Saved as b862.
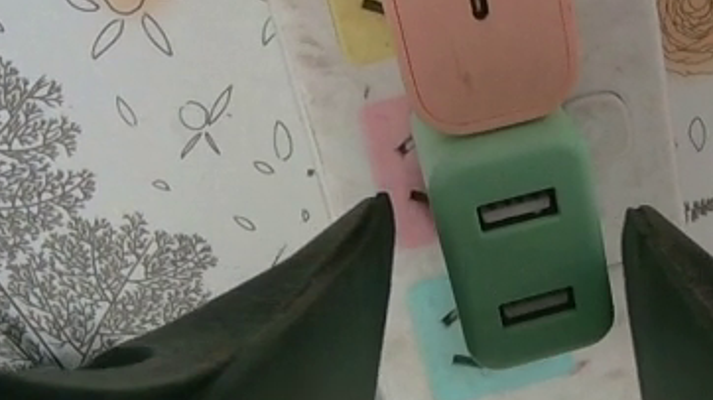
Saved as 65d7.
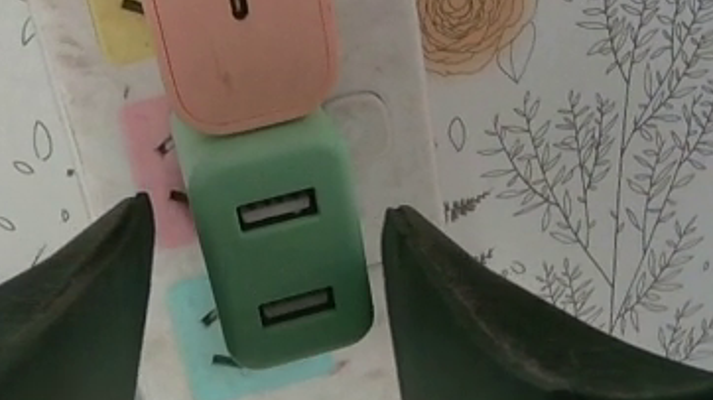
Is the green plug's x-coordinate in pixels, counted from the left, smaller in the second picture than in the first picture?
yes
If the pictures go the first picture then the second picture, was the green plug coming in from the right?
yes
